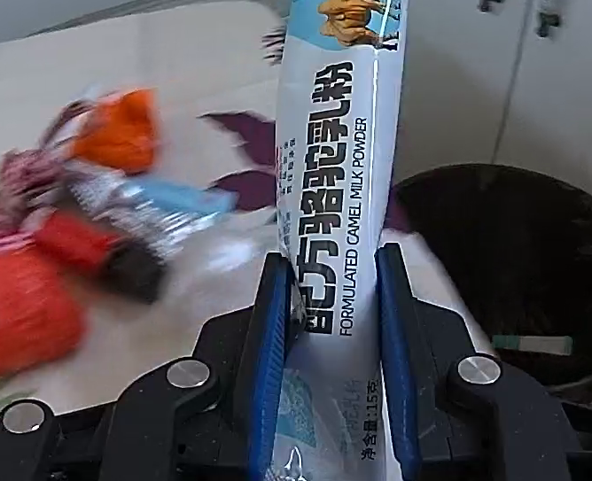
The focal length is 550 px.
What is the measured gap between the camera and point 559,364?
503 millimetres

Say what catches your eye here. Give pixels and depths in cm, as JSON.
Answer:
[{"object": "milk powder sachet", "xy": [344, 149], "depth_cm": 11.5}, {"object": "wrappers", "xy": [30, 249], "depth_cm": 19.0}]

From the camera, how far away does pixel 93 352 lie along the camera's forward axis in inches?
8.11

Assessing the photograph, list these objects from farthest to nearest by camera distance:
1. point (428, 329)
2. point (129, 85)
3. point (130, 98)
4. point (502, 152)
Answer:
1. point (502, 152)
2. point (129, 85)
3. point (130, 98)
4. point (428, 329)

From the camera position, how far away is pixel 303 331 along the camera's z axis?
11.3cm

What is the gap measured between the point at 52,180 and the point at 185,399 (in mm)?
184

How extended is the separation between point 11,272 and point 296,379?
4.81 inches

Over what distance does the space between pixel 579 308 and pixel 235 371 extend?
53.3cm

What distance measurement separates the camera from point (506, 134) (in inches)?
24.05

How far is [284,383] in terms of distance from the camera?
0.375 ft

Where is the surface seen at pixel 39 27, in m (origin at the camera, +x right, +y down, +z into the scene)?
(-0.337, -0.258, 0.605)

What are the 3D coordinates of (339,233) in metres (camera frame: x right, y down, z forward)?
(0.009, -0.001, 0.113)

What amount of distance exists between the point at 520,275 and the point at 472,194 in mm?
115

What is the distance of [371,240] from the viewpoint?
0.113m

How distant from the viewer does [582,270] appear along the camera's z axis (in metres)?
0.515

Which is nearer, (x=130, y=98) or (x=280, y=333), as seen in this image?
(x=280, y=333)

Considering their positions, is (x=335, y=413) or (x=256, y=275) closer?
(x=335, y=413)

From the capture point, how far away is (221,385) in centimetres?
8.5
